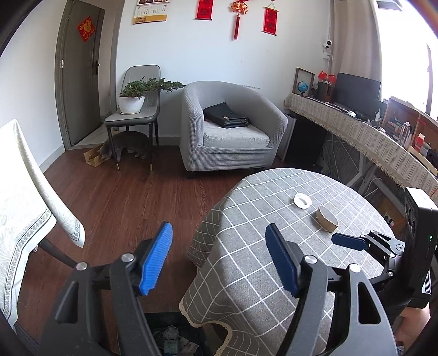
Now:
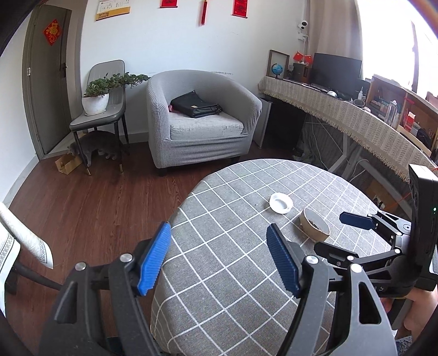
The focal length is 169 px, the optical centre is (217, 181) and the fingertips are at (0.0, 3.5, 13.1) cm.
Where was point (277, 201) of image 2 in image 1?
[300, 199]
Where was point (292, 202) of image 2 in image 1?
[311, 202]
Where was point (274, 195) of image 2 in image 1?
[297, 195]
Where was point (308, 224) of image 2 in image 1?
[323, 217]
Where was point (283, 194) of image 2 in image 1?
[305, 195]
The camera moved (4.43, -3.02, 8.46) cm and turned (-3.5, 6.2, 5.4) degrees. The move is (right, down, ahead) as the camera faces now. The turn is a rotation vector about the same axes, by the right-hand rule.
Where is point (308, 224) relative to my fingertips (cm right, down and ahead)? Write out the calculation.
Match in image 1: (323, 217)
Lens distortion: significant, but it mostly cancels in the depth
Corrected for the turn = (323, 217) rotated by (3.5, -6.2, -5.4) degrees = (300, 196)
Disparity in y = 196 - 224 = -28 px
Pixels from centre = 196 - 181 = 15 px
Depth = (focal length * move down - pixels from centre * move ahead) / disparity = (169 * (-3.02) - 15 * 8.46) / (-28) = (-510.38 - 126.9) / (-28) = -637.28 / (-28) = 22.8 cm
Right of the camera: about 14.0 cm
Down from the camera: about 6.6 cm
Offset = (right, down, depth) - fingertips = (14.0, 6.6, 22.8) - (0.0, 3.5, 13.1) = (14.0, 3.1, 9.7) cm
Between the fingers? no
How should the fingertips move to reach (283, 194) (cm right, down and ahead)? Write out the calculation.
Match in image 1: (305, 195)
Lens distortion: significant, but it mostly cancels in the depth
Corrected for the turn = (305, 195) rotated by (3.5, -6.2, -5.4) degrees = (283, 177)
Disparity in y = 177 - 194 = -17 px
Pixels from centre = 177 - 181 = -4 px
Depth = (focal length * move down - pixels from centre * move ahead) / disparity = (169 * (-3.02) - (-4) * 8.46) / (-17) = (-510.38 - (-33.84)) / (-17) = -476.54 / (-17) = 28.0 cm
Right of the camera: about 11.6 cm
Down from the camera: about 2.3 cm
Offset = (right, down, depth) - fingertips = (11.6, 2.3, 28.0) - (0.0, 3.5, 13.1) = (11.6, -1.2, 14.9) cm
Between the fingers? no
